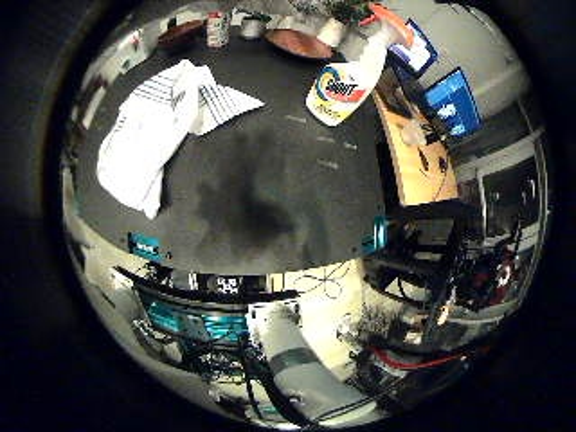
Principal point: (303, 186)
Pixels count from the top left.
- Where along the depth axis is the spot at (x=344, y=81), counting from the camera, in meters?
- It's 0.213 meters away.
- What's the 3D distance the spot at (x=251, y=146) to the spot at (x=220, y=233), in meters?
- It comes to 0.164 meters.
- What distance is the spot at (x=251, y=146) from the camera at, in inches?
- The camera is 9.5 inches from the spot at (x=251, y=146).
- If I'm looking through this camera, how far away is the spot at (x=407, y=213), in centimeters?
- Roughly 83.1 centimeters.
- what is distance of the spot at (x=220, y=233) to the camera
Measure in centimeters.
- About 19.0 centimeters from the camera.
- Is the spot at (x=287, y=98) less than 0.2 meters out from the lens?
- No
